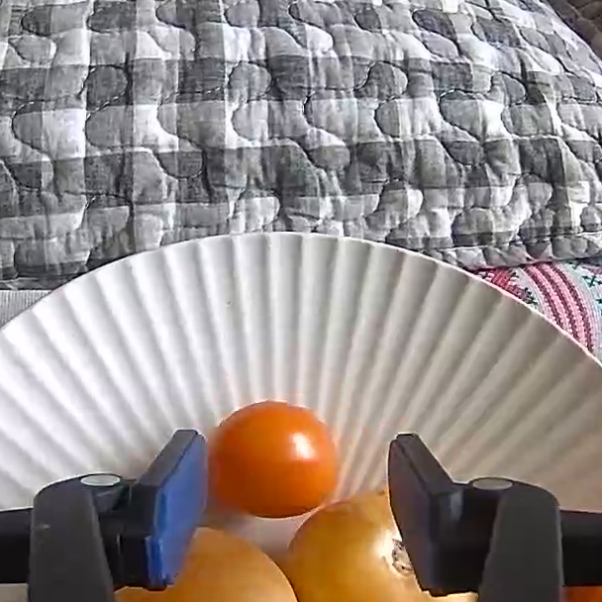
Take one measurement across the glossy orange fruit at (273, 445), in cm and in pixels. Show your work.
True span ≈ 2.9 cm
Endpoints: (273, 401), (273, 517)
Span in the image = 517 − 401 = 116 px
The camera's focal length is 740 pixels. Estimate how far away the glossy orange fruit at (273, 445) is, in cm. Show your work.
Depth = focal length × true span ÷ span in the image = 740 × 2.9 ÷ 116 = 18.5 cm
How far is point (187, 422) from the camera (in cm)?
19.9
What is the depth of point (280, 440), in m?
0.175
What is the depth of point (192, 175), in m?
0.240
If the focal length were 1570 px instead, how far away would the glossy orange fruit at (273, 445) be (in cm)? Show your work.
Depth = focal length × true span ÷ span in the image = 1570 × 2.9 ÷ 116 = 39.2 cm
